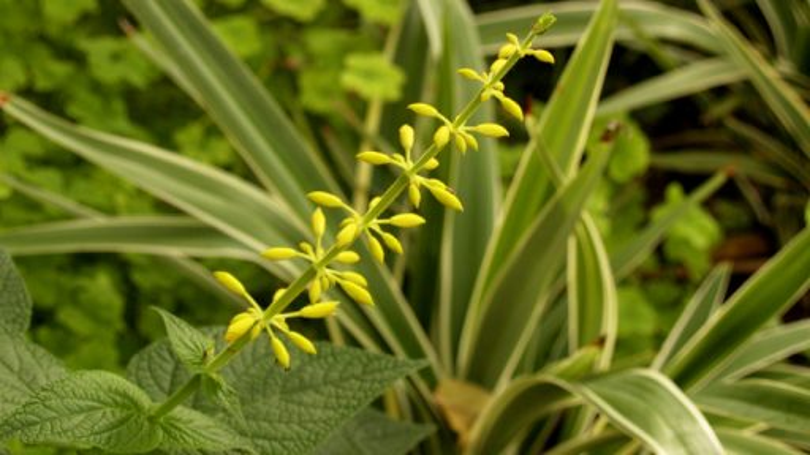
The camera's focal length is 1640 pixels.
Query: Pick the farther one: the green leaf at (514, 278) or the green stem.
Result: It would be the green leaf.
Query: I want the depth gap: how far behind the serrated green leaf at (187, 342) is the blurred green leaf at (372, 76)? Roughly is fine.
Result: About 45 cm further away.
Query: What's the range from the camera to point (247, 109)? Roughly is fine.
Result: Approximately 98 cm.
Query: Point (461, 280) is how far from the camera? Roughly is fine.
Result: 102 cm or so.
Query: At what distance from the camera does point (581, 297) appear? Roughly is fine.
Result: Looks like 98 cm.
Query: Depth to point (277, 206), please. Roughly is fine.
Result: It's roughly 96 cm from the lens.
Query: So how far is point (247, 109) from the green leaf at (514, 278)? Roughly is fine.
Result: 19 cm or so.
